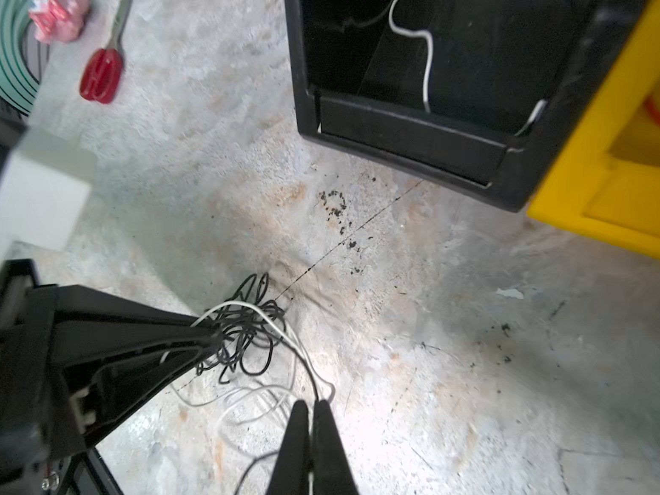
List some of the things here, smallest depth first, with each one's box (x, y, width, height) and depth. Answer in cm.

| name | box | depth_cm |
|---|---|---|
| black plastic bin | [285, 0, 360, 211] | 14.9 |
| red kitchen utensil | [80, 0, 51, 104] | 30.8 |

